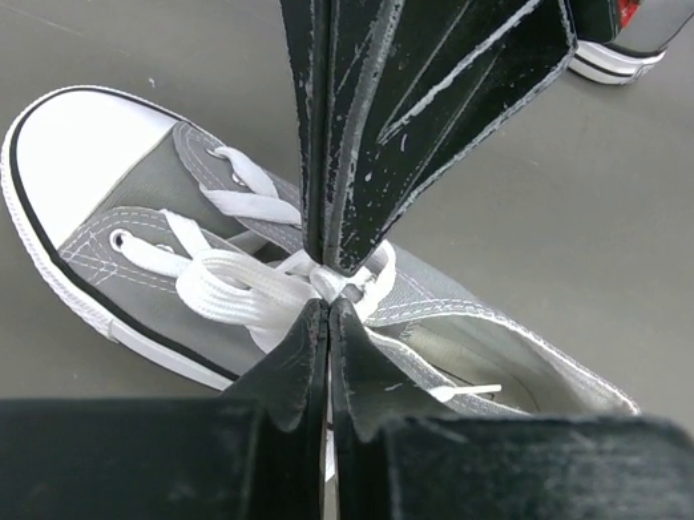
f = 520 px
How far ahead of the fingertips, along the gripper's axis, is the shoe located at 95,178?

~6.2 cm

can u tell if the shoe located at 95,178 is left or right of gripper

left

